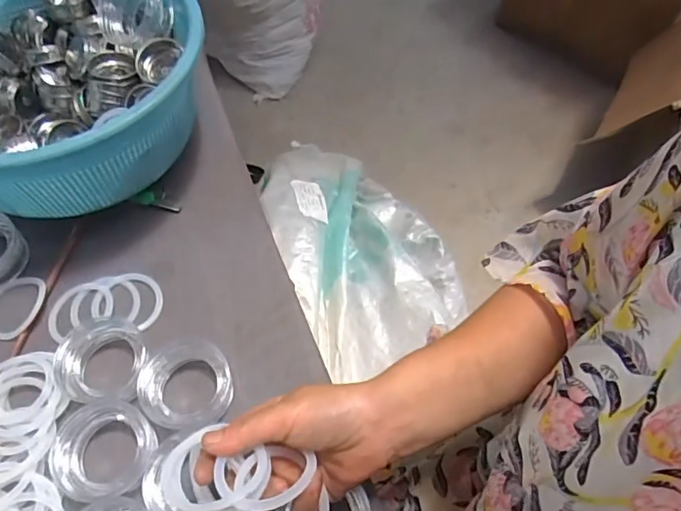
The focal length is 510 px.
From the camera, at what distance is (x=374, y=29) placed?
1575mm

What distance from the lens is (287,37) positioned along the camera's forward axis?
4.763 feet

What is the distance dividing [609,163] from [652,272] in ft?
3.458

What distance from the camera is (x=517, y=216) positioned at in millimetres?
1319

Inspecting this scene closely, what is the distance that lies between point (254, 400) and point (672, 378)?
0.965 feet

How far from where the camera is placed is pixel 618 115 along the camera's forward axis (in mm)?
1136

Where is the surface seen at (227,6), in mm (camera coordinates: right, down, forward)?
(-284, -626, 1311)

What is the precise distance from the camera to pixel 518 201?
4.386 ft

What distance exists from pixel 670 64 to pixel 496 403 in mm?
1191

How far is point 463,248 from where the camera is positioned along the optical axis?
1254 millimetres

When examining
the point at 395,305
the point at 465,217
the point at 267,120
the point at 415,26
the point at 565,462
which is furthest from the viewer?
the point at 415,26

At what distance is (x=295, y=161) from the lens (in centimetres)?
102.0

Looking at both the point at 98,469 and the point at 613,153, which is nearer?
the point at 98,469

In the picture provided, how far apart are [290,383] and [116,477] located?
14.6 centimetres

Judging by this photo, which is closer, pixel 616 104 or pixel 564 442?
pixel 564 442

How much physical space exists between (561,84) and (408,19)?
1.671 ft

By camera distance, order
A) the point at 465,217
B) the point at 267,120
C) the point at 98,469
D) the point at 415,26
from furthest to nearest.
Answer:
the point at 415,26
the point at 267,120
the point at 465,217
the point at 98,469

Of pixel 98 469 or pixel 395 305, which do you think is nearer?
pixel 98 469

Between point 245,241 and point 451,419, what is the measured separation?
26.3cm

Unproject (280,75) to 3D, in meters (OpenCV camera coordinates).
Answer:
(-0.171, -0.510, 1.473)

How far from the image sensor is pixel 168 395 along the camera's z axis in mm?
415

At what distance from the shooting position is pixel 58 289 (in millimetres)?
454

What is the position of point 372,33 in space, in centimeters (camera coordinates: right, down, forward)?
(9.8, -66.7, 156.5)
